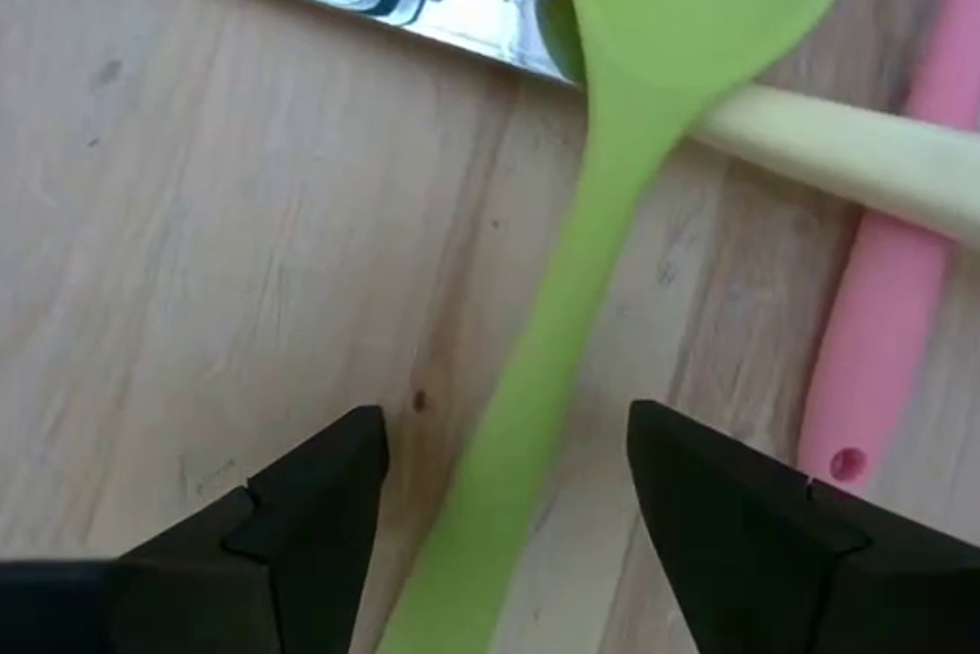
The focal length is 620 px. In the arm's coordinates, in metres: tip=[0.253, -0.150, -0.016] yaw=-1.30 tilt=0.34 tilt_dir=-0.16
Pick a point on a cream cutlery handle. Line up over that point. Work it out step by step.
Cream cutlery handle: at (954, 181)
Going straight down, the gripper lands at: (497, 423)
Gap right in the picture ≈ 0.055 m
Gap up in the picture ≈ 0.038 m
Picture right, in the arm's axes = (cos(yaw), sin(yaw)) = (cos(-1.30), sin(-1.30)) = (0.267, -0.964)
Picture up, in the arm's axes = (-sin(yaw), cos(yaw)) = (0.964, 0.267)
Move = gap right × picture right + gap up × picture up = 0.055 × (0.267, -0.964) + 0.038 × (0.964, 0.267) = (0.051, -0.043) m
New position = tip + move = (0.253, -0.150) + (0.051, -0.043) = (0.304, -0.193) m
Length of the move = √(0.051² + (-0.043)²) = 0.067 m
Already lined up (within 0.02 m)? 0.067 ≥ 0.02, so no
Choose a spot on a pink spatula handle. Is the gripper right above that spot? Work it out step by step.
Pink spatula handle: at (871, 350)
Going straight down, the gripper lands at: (497, 423)
Gap right in the picture ≈ 0.055 m
Gap up in the picture ≈ 0.014 m
Picture right, in the arm's axes = (cos(yaw), sin(yaw)) = (cos(-1.30), sin(-1.30)) = (0.267, -0.964)
Picture up, in the arm's axes = (-sin(yaw), cos(yaw)) = (0.964, 0.267)
Move = gap right × picture right + gap up × picture up = 0.055 × (0.267, -0.964) + 0.014 × (0.964, 0.267) = (0.028, -0.049) m
New position = tip + move = (0.253, -0.150) + (0.028, -0.049) = (0.281, -0.199) m
Length of the move = √(0.028² + (-0.049)²) = 0.056 m
Lined up (within 0.02 m)? 0.056 ≥ 0.02, so no
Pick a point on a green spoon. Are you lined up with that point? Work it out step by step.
Green spoon: at (689, 23)
Going straight down, the gripper lands at: (497, 423)
Gap right in the picture ≈ 0.019 m
Gap up in the picture ≈ 0.059 m
Picture right, in the arm's axes = (cos(yaw), sin(yaw)) = (cos(-1.30), sin(-1.30)) = (0.267, -0.964)
Picture up, in the arm's axes = (-sin(yaw), cos(yaw)) = (0.964, 0.267)
Move = gap right × picture right + gap up × picture up = 0.019 × (0.267, -0.964) + 0.059 × (0.964, 0.267) = (0.062, -0.003) m
New position = tip + move = (0.253, -0.150) + (0.062, -0.003) = (0.315, -0.153) m
Length of the move = √(0.062² + (-0.003)²) = 0.062 m
Lined up (within 0.02 m)? 0.062 ≥ 0.02, so no
